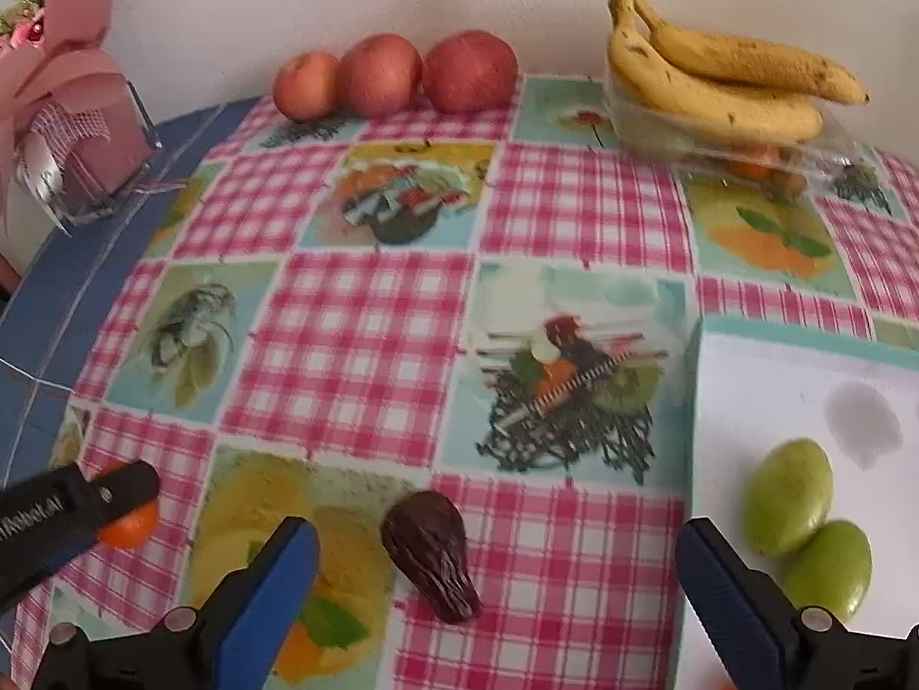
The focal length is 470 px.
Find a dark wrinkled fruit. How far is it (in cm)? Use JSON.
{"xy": [432, 556], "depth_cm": 15.8}
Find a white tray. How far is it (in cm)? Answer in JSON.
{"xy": [729, 619], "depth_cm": 7.6}
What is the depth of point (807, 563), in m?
0.141
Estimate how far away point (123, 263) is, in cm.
29.3
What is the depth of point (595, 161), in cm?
28.8
